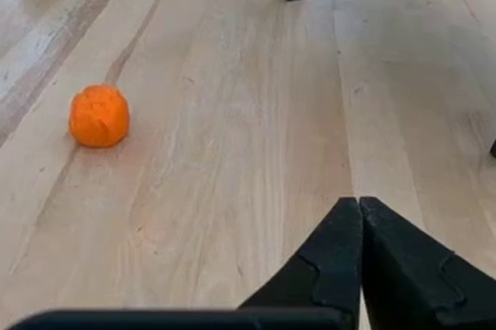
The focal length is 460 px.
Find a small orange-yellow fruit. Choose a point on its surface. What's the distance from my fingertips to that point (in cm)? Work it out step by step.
Where the fingertips would meet: at (355, 216), depth: about 10.9 cm
Small orange-yellow fruit: at (99, 108), depth: about 29.9 cm
Ahead = object depth - fingertip depth = 29.9 - 10.9 = 19.0 cm
Right of the fingertips: about -14.8 cm
Down from the fingertips: about -3.8 cm
Total distance = sqrt(ahead^2 + right^2 + down^2) = sqrt(19.0^2 + (-14.8)^2 + (-3.8)^2) = 24.4 cm
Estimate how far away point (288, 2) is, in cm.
52.6
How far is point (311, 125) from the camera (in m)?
0.364
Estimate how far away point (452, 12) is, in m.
0.579
